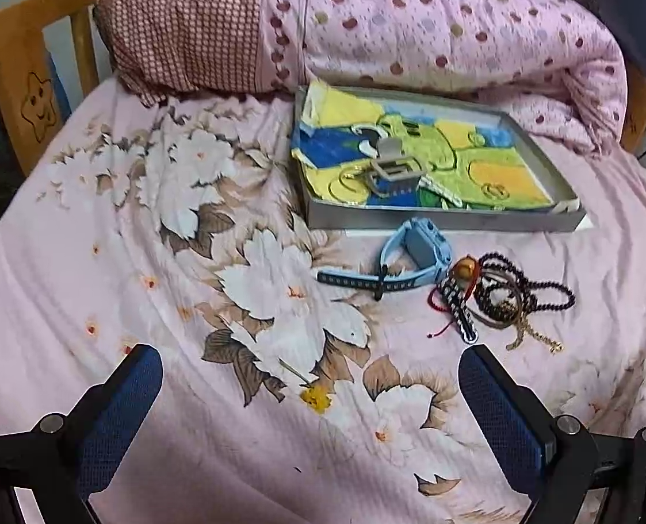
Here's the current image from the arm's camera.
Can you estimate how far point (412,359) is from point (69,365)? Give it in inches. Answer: ~9.5 inches
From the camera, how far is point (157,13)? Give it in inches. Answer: ~13.5 inches
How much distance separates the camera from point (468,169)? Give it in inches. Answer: ~16.6 inches
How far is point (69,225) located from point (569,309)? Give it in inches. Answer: ~18.9 inches
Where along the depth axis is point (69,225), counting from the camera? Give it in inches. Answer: ~10.0 inches
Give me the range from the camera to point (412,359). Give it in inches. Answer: ~9.6 inches
